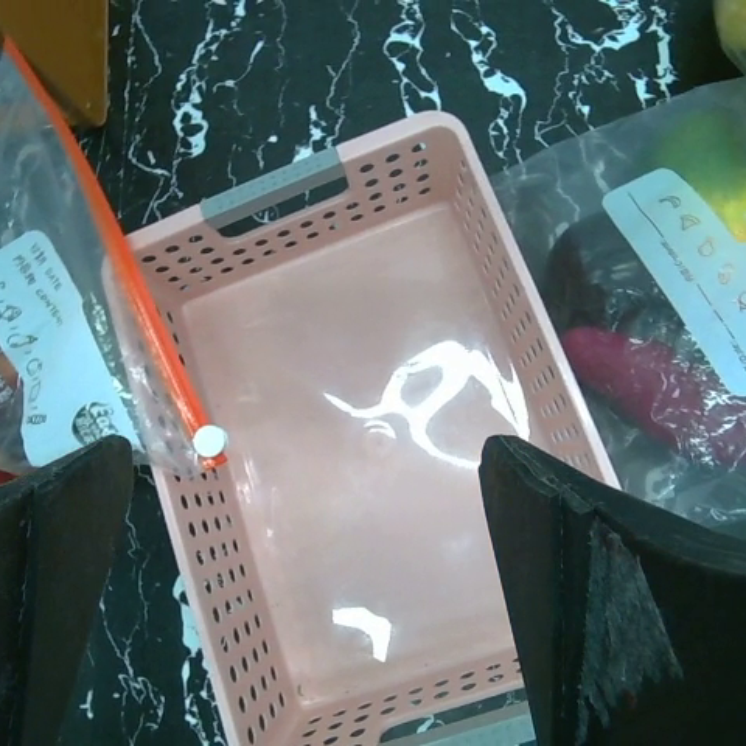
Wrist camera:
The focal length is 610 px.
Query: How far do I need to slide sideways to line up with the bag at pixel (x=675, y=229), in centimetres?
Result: 17.7 cm right
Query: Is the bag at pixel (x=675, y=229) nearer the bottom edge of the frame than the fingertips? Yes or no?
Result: No
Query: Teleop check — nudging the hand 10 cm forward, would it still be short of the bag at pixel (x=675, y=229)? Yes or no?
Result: Yes
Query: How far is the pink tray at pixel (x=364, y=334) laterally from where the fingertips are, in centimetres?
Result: 2.7 cm right
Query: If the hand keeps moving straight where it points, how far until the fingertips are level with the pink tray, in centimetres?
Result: 18.5 cm
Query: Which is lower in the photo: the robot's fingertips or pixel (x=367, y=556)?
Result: Pixel (x=367, y=556)
